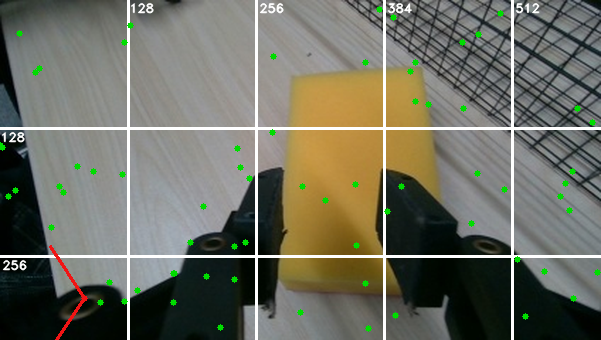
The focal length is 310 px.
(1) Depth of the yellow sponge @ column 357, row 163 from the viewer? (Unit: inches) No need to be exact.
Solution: 6 inches
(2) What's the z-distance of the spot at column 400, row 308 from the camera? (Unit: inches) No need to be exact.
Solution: 6 inches
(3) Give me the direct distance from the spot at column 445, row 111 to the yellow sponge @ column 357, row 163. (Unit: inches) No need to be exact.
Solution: 3 inches
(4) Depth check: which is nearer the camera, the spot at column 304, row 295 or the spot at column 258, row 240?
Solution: The spot at column 258, row 240
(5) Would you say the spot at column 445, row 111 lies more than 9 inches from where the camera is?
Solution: No
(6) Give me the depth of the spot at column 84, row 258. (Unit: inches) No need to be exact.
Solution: 7 inches
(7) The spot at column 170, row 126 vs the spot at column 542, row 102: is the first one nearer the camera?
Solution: No
